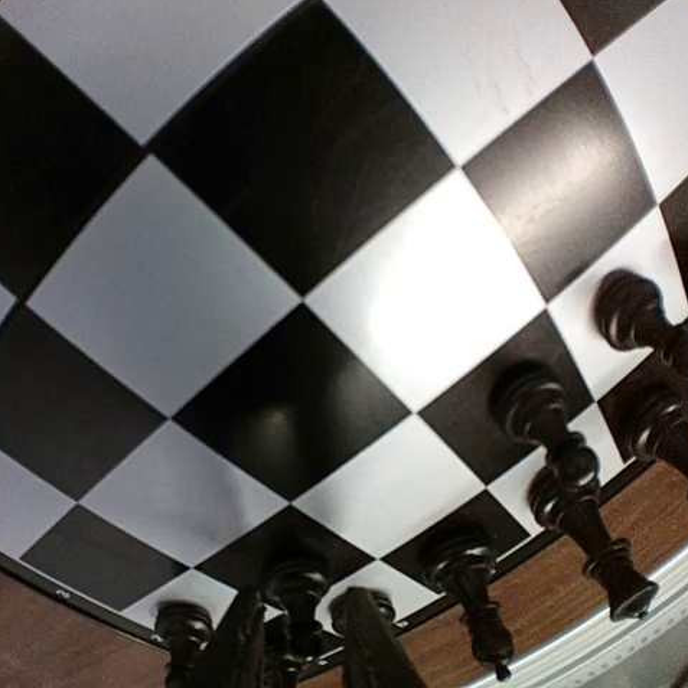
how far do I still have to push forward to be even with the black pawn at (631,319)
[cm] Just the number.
1
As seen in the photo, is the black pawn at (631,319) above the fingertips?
yes
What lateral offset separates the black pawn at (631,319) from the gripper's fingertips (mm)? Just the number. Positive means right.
60
